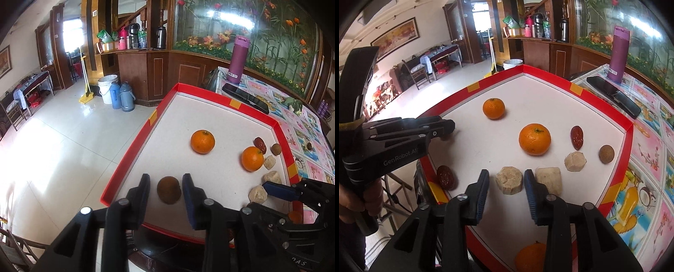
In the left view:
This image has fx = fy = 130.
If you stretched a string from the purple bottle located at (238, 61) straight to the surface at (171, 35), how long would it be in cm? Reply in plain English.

Estimated: 108.6 centimeters.

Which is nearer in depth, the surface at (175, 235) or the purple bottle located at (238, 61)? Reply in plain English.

It looks like the surface at (175, 235) is nearer.

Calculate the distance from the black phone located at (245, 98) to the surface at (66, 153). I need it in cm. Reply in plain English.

Close to 153.3 centimeters.

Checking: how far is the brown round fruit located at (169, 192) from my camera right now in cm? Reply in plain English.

11.4 centimeters, roughly.

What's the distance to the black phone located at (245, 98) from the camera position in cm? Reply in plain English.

I'd estimate 31.6 centimeters.

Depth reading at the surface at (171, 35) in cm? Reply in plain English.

That's 101.7 centimeters.

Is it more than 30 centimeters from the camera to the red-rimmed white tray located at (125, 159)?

no

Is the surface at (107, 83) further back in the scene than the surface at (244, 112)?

yes

